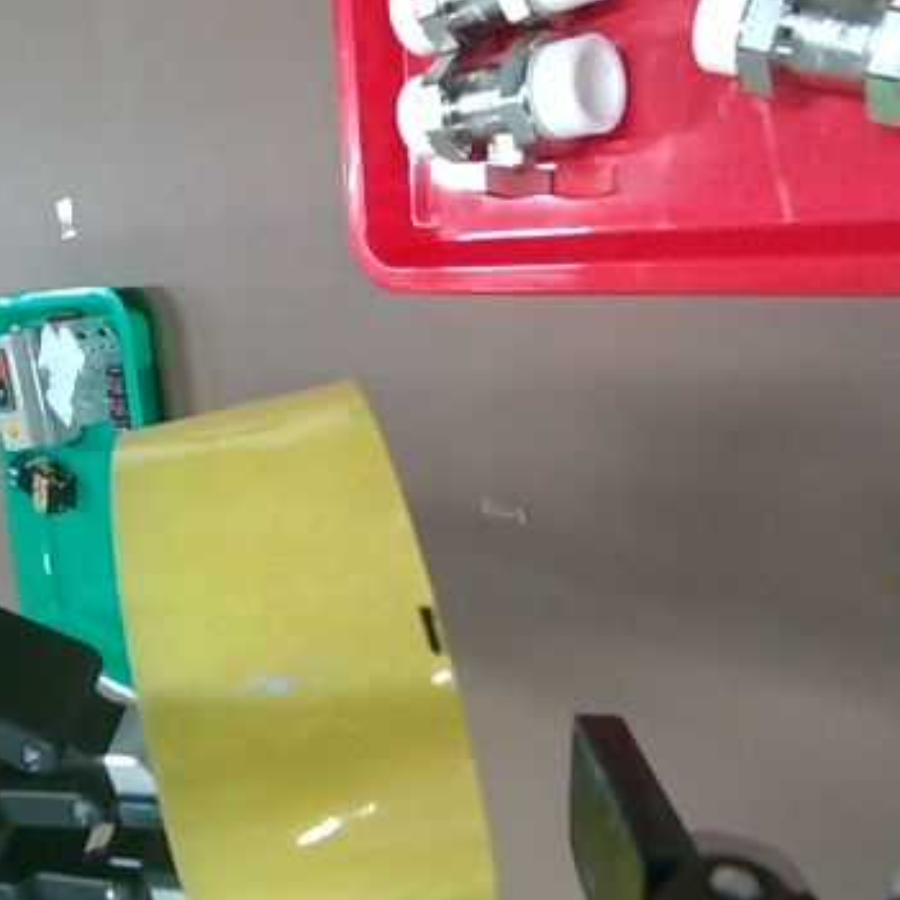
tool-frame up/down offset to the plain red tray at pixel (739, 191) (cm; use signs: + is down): -10.5
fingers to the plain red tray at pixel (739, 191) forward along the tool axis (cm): 24.7
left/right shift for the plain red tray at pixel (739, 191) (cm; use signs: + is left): -16.8
